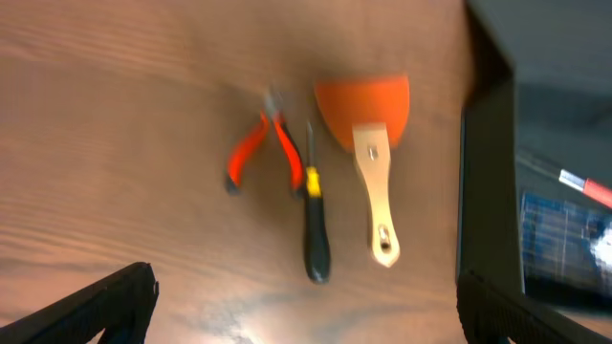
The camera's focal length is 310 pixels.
Measured from the camera, the spot at pixel <275, 127> is 305 mm away.
From the spot at pixel <94, 106> to the spot at pixel <131, 248> it is 146 mm.
The distance from the camera to the spot at pixel <372, 235> is 279 mm.
The range from the camera to the spot at pixel <131, 248> is 276 mm.
The spot at pixel <286, 27> and the spot at pixel <427, 69> are 161 mm apart.
The camera is separated from the spot at pixel <94, 106> by 302 mm.
